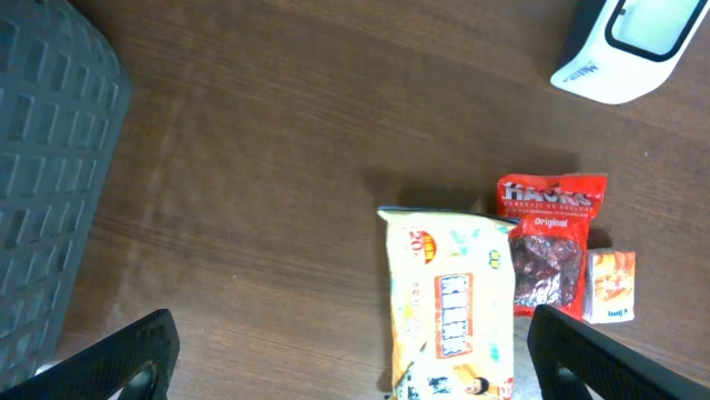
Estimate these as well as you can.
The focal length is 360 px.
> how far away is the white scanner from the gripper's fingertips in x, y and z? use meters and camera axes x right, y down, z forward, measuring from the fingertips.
(0.251, -0.183, 0.230)
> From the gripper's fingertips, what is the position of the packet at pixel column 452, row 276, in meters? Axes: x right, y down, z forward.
(0.093, 0.039, 0.251)
